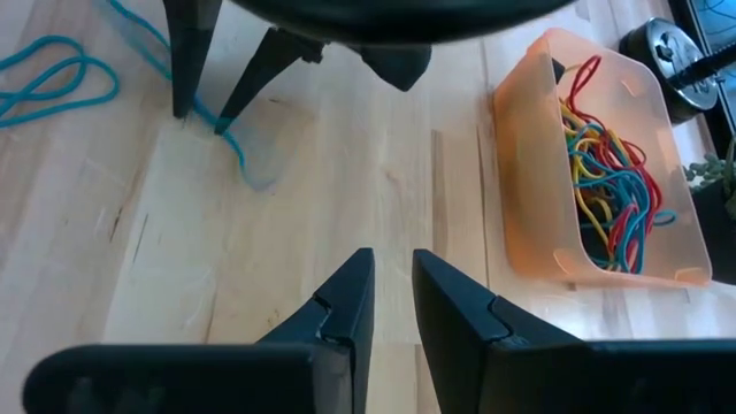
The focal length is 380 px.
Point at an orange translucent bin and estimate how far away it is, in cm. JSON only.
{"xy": [619, 97], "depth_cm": 33.0}
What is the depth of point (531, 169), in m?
0.264
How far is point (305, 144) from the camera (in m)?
0.241
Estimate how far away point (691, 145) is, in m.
0.438
